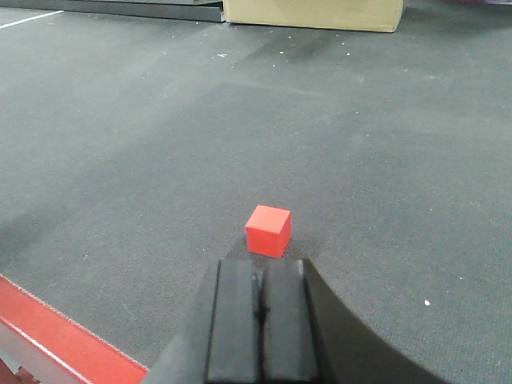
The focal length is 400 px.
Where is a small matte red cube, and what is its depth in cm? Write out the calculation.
Pixel: (269, 224)
Edges: (264, 255), (272, 207)
Apparent span = √((272 − 264)² + (255 − 207)²) = 49 px
Actual span ≈ 4.7 cm
Depth = focal length × actual span ÷ apparent span = 400 × 4.7 ÷ 49 = 38.4 cm
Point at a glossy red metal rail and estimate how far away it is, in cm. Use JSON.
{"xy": [52, 346], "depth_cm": 32.1}
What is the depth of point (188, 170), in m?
0.527
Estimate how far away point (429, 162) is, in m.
0.504
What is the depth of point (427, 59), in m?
0.783
